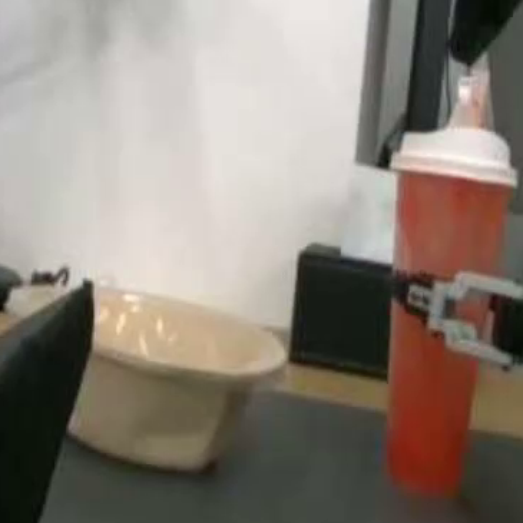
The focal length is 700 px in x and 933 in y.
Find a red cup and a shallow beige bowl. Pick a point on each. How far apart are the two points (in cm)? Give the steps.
Red cup: pixel (457, 178), depth ≈ 45.3 cm
Shallow beige bowl: pixel (175, 367), depth ≈ 42.4 cm
Offset across the image ≈ 20.0 cm
Depth offset = 45.3 - 42.4 = 2.9 cm
Total distance = sqrt(offset across the image^2 + depth offset^2) = sqrt(20.0^2 + 2.9^2) = 20.2 cm
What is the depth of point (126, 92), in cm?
95.4
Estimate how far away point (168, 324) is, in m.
0.559
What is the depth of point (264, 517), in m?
0.434
